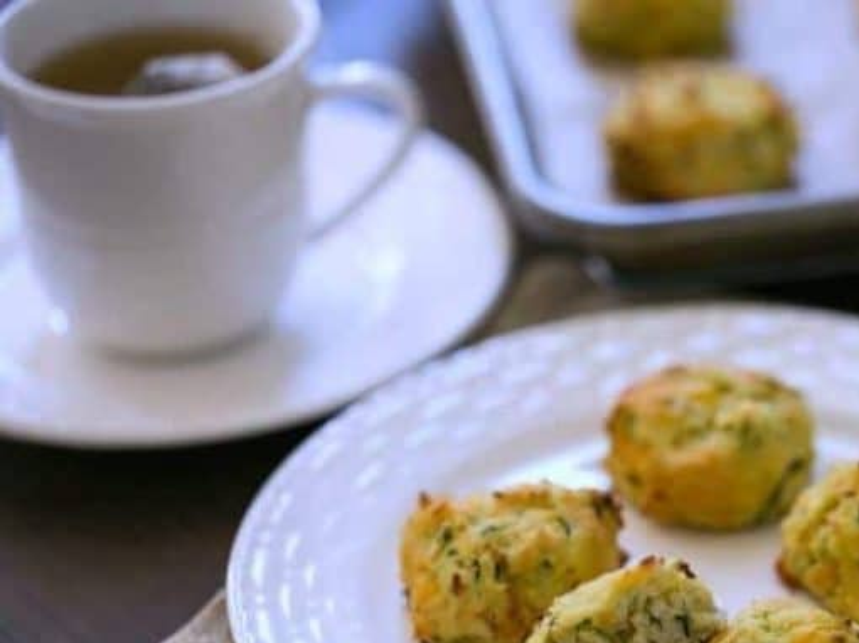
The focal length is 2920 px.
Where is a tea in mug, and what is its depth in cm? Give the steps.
Position in the image: (150, 61)
Edges: (31, 73), (265, 51)
Size in pixels = sqrt((265 - 31)**2 + (73 - 51)**2) = 235 px
True size ~ 6.8 cm
Depth = focal length * true size / size in pixels = 2920 * 6.8 / 235 = 84.5 cm
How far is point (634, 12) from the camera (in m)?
1.02
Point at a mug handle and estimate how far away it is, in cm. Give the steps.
Position in the image: (379, 95)
Edges: (327, 233), (379, 64)
Size in pixels = sqrt((379 - 327)**2 + (233 - 64)**2) = 177 px
True size ~ 5.4 cm
Depth = focal length * true size / size in pixels = 2920 * 5.4 / 177 = 89.1 cm
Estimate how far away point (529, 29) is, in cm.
104.4
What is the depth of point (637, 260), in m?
0.88
